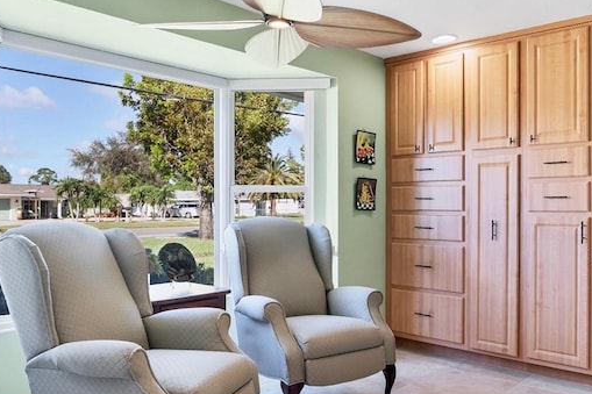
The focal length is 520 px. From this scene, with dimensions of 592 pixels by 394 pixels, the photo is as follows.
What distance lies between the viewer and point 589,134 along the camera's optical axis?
10.7 feet

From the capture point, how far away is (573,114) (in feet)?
10.9

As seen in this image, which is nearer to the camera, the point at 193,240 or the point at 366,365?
the point at 366,365

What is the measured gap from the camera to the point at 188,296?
289 centimetres

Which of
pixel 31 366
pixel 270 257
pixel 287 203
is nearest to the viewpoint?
pixel 31 366

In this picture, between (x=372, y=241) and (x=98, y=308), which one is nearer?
(x=98, y=308)

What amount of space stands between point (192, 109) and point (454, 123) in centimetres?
195

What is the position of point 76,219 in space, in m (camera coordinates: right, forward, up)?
(-1.37, 3.25, -0.14)

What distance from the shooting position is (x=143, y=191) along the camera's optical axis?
3.51m

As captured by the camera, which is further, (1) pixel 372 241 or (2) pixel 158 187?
(1) pixel 372 241

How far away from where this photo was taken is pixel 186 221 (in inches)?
146

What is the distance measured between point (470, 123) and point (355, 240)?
4.02 ft

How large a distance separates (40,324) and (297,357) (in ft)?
4.02

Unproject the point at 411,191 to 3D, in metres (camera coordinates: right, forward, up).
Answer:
(0.92, 4.17, 0.05)

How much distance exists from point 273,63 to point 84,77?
4.70 feet

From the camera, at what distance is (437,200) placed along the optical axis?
400cm

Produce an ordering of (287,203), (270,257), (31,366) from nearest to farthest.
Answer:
(31,366)
(270,257)
(287,203)

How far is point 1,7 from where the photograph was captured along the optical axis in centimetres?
251

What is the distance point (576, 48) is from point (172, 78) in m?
2.65

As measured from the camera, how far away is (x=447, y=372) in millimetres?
3590

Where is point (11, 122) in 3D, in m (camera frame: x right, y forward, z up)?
(-1.60, 2.94, 0.42)

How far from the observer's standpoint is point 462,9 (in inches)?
128

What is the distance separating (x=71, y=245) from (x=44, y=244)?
0.13 m
